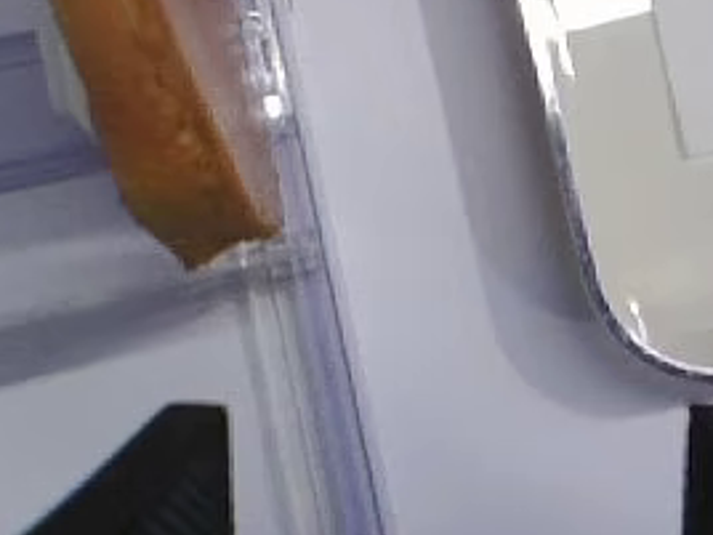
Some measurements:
(1) how far away is the point at column 147, row 59 from the point at column 227, row 214
Use centimetres. Use a full sentence.
Solution: Measured in 3D, the distance from the point at column 227, row 214 to the point at column 147, row 59 is 3.3 cm.
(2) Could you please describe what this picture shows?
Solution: A close view of a pale surface shows an orange-brown, bread-like piece by a clear plastic object at the left, part of a white tray-like object with a shiny rim at the upper right, and black gripper fingers at the bottom edge.
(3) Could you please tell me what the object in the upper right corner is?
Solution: A white, tray-like object with a shiny rim
(4) Camera distance of the point at column 147, row 59 in centimetres? Use a full sentence.
Solution: The distance from the camera to the point at column 147, row 59 is 20.8 cm.
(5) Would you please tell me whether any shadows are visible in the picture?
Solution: Yes, there are shadows on the pale surface.
(6) Find the difference in distance from the camera, the point at column 509, row 214 versus the point at column 89, row 515. Use centimetres. Use a full sentence.
Solution: From the camera, the point at column 509, row 214 is more distant than the point at column 89, row 515 by 21.0 cm.
